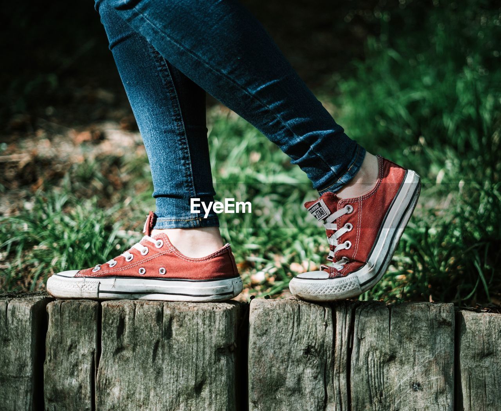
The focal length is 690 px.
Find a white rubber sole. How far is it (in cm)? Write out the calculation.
Location: (144, 289)
Endpoints: (46, 286), (240, 290)
Apparent span = sqrt((240 - 46)^2 + (290 - 286)^2) = 194 px
Actual span ≈ 26.3 cm
Depth = focal length * actual span / apparent span = 690 * 26.3 / 194 = 93.5 cm
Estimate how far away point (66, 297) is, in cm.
94.1
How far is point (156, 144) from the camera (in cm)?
90.6
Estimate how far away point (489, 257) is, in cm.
114.2
